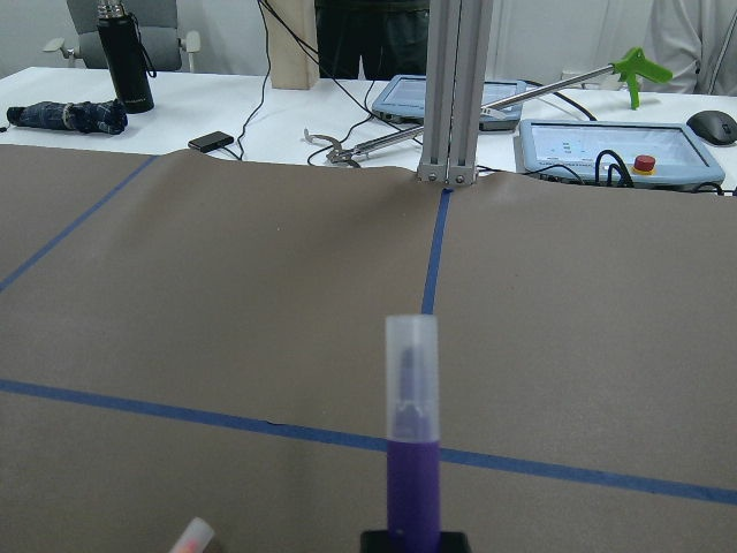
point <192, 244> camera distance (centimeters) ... 54.8
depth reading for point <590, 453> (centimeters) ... 34.9
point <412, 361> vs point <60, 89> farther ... point <60, 89>
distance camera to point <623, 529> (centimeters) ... 30.9
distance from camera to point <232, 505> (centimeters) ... 32.3
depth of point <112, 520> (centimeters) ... 31.7
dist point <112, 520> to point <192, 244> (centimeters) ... 29.3
